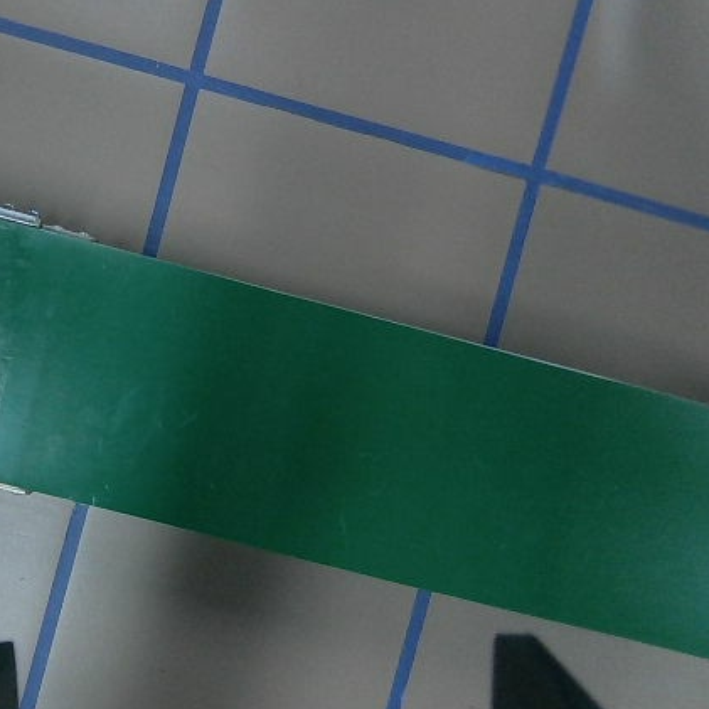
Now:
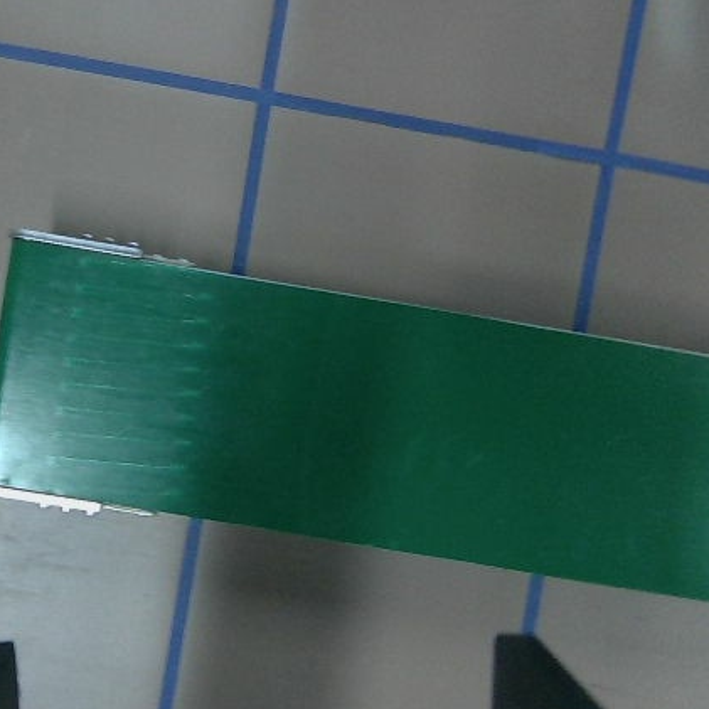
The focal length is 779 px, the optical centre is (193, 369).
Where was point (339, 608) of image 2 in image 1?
[222, 610]
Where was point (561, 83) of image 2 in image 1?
[494, 96]
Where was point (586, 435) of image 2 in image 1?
[480, 451]
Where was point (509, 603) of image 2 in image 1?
[396, 620]
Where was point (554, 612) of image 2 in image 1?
[436, 631]
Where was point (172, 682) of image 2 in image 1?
[43, 673]
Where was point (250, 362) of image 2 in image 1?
[142, 345]
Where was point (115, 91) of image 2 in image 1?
[39, 58]
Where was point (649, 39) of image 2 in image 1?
[586, 60]
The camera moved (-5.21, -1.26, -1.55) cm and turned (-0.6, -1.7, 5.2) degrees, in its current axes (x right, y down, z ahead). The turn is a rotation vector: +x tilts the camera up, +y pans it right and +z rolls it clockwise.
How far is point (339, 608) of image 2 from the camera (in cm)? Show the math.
Match in image 1: (222, 610)
Lens distortion: small
Corrected for the turn = (222, 610) rotated by (0.6, 1.7, -5.2) degrees = (266, 597)
Disparity in x = 266 − 339 = -73 px
Pixels from centre = 266 − 193 = 73 px
Depth = (focal length × move right − pixels from centre × move ahead) ÷ disparity = (779 × (-5.21) − 73 × (-1.55)) ÷ (-73) = (-4058.59 − (-113.15)) ÷ (-73) = -3945.44 ÷ (-73) = 54.0 cm
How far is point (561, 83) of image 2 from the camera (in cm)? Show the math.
Match in image 1: (494, 96)
Lens distortion: small
Corrected for the turn = (494, 96) rotated by (0.6, 1.7, -5.2) degrees = (495, 56)
Disparity in x = 495 − 561 = -66 px
Pixels from centre = 495 − 193 = 302 px
Depth = (focal length × move right − pixels from centre × move ahead) ÷ disparity = (779 × (-5.21) − 302 × (-1.55)) ÷ (-66) = (-4058.59 − (-468.1)) ÷ (-66) = -3590.49 ÷ (-66) = 54.4 cm
